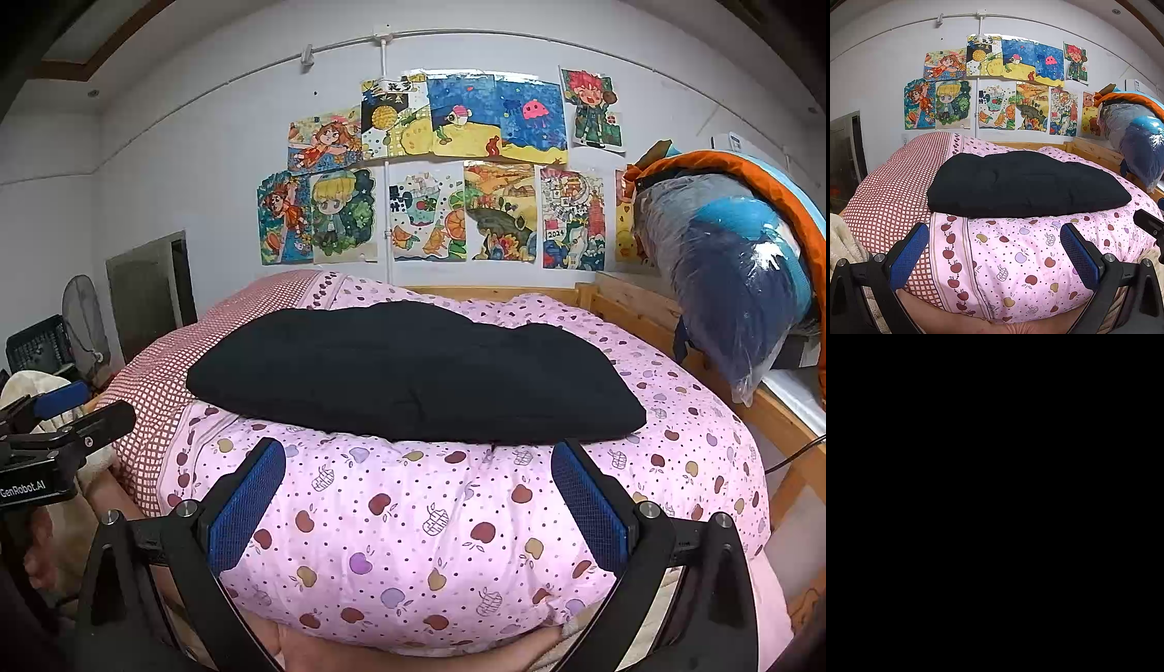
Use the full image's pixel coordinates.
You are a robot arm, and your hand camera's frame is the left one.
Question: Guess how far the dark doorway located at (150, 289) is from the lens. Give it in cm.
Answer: The dark doorway located at (150, 289) sits about 121.9 cm away.

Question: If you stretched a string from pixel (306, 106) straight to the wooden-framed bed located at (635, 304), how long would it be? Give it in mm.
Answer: Roughly 1365 mm.

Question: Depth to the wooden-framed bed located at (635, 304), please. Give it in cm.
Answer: Approximately 73.5 cm.

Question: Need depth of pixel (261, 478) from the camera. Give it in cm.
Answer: 8.8 cm or so.

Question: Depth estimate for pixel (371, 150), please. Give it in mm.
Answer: Somewhere near 983 mm.

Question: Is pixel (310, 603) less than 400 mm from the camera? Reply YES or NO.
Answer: YES

